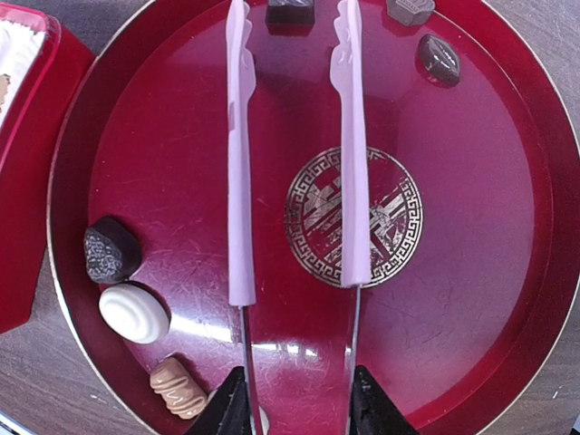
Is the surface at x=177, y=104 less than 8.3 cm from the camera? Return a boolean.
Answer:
False
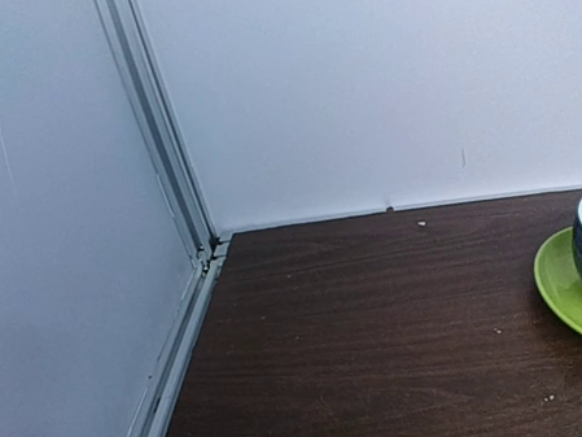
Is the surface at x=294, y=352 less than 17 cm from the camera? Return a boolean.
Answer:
False
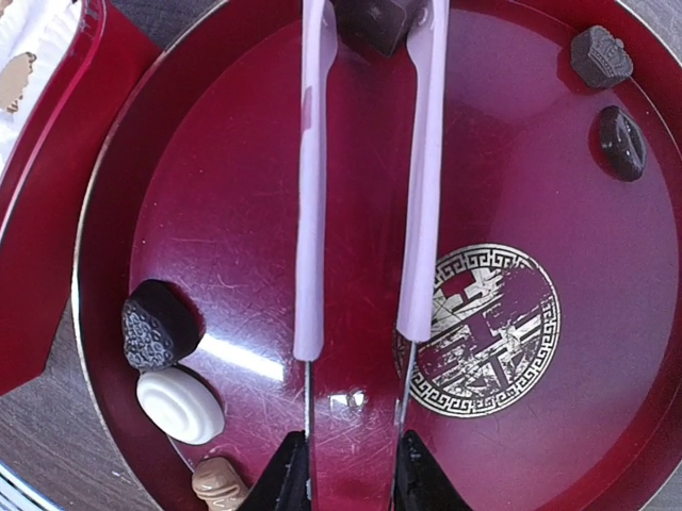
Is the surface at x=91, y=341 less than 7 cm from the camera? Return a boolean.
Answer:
False
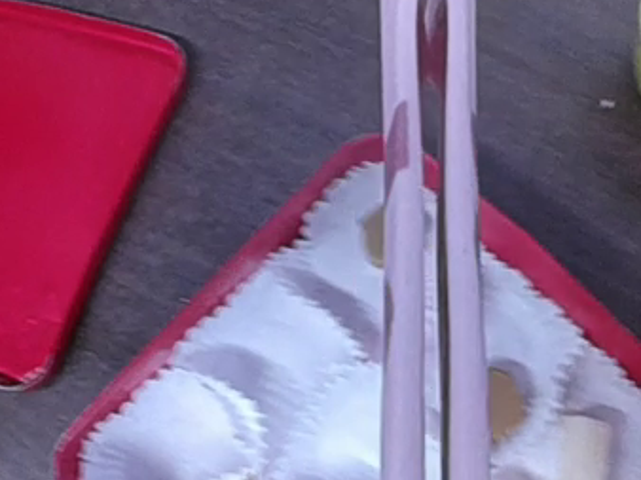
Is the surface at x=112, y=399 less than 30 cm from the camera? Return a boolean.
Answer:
True
